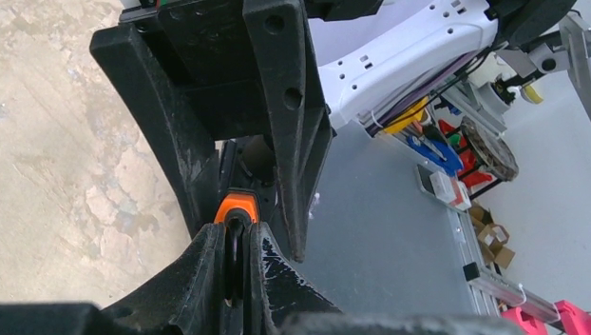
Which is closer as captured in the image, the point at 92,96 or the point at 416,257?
the point at 92,96

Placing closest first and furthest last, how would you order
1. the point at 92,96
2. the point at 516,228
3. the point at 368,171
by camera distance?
the point at 92,96 < the point at 368,171 < the point at 516,228

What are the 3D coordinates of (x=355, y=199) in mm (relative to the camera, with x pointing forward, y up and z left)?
(687, -52, -97)

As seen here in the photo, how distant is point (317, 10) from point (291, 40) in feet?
0.393

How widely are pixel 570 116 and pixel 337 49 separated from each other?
2.938 m

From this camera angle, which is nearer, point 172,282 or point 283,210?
point 172,282

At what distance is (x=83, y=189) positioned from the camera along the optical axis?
39.1 cm

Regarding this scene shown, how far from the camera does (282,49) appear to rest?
165 mm

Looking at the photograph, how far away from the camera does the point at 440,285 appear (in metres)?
0.710

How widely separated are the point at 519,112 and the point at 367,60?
10.230ft

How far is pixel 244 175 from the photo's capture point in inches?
20.96

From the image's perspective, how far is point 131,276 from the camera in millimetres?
378

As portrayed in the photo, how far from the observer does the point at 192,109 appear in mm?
213

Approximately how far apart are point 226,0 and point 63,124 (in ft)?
1.103

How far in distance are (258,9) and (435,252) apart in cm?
69.7

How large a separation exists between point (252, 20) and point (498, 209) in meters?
3.124

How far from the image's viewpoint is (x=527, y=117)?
10.061 ft

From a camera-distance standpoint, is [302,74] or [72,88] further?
[72,88]

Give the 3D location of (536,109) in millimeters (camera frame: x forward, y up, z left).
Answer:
(3044, 411, -1705)

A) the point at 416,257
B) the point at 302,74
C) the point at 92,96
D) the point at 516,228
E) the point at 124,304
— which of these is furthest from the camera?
the point at 516,228

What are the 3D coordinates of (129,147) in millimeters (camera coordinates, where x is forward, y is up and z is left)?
(454, 23, 192)

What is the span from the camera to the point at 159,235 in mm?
421

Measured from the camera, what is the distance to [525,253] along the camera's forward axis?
267.8 cm
